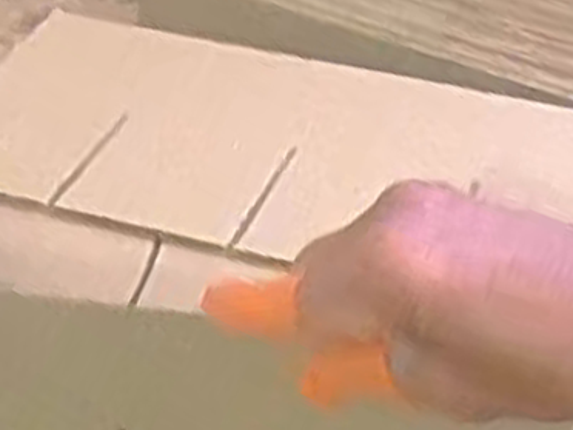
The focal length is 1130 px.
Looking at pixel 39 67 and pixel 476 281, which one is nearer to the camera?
pixel 476 281

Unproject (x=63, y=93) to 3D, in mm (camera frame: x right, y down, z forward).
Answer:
(-105, -58, 552)

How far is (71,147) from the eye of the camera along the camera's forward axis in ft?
1.72

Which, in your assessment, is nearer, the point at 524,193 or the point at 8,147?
the point at 524,193

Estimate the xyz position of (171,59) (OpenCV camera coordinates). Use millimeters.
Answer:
(-55, -75, 559)

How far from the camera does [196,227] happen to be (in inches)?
18.52

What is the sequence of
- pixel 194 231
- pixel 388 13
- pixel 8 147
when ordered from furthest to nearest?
pixel 388 13, pixel 8 147, pixel 194 231

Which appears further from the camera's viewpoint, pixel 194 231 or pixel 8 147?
pixel 8 147

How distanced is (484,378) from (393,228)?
48 mm

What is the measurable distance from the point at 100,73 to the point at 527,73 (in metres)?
0.21

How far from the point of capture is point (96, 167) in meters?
0.51

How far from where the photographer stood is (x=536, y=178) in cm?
48.0

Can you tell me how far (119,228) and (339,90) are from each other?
0.12 meters

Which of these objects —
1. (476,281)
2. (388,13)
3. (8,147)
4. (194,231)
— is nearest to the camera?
(476,281)

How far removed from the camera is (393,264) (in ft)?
0.97

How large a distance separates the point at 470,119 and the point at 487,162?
0.03m

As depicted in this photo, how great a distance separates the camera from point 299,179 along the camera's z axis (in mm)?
497

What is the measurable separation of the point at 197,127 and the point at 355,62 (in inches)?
3.45

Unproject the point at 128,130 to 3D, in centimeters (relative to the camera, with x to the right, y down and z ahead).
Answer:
(-7.2, -3.9, 53.0)

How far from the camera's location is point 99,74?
56.0 centimetres

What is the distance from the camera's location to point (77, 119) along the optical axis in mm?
538

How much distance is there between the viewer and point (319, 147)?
1.650 feet
